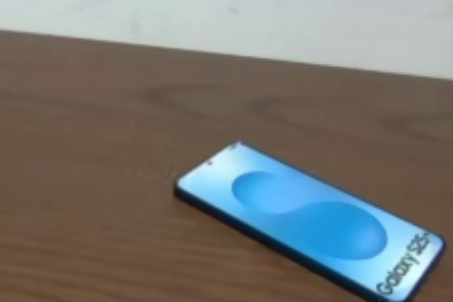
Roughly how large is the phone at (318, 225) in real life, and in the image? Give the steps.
Real size ≈ 15.1 cm
Edges: (198, 165), (423, 278)
Apparent size = √((423 − 198)² + (278 − 165)²) = 252 px
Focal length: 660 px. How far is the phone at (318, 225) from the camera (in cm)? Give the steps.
Depth = focal length × real size / apparent size = 660 × 15.1 / 252 = 39.5 cm
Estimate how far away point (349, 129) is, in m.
0.506
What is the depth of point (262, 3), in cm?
57.3
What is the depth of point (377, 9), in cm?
57.3
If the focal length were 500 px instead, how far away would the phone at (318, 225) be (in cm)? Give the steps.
Depth = focal length × real size / apparent size = 500 × 15.1 / 252 = 30.0 cm
